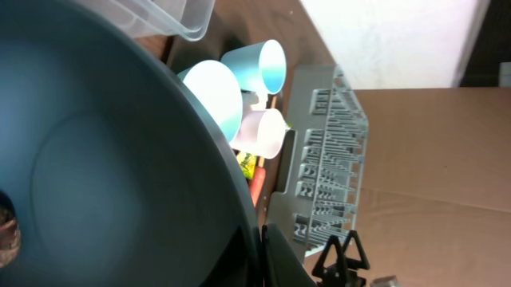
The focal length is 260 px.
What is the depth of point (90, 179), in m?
0.13
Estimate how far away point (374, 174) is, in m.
0.99
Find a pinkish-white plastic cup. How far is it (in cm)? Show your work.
Pixel: (258, 140)
Opposite edges: (253, 154), (266, 109)
Apparent size = sqrt((266 - 253)**2 + (154 - 109)**2) = 47 px
Real size ~ 6.9 cm
Distance = focal length * real size / apparent size = 260 * 6.9 / 47 = 38.2 cm
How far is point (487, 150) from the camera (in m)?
0.84
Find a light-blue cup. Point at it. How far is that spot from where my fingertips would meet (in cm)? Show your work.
Where the fingertips would meet: at (254, 235), depth ~ 9.5 cm
Light-blue cup: at (256, 60), depth ~ 35.2 cm
Ahead = object depth - fingertip depth = 35.2 - 9.5 = 25.7 cm
Right of the fingertips ~ 0.0 cm
Down from the fingertips ~ -14.6 cm
Distance = sqrt(ahead**2 + right**2 + down**2) = sqrt(25.7**2 + 0.0**2 + (-14.6)**2) = 29.6 cm
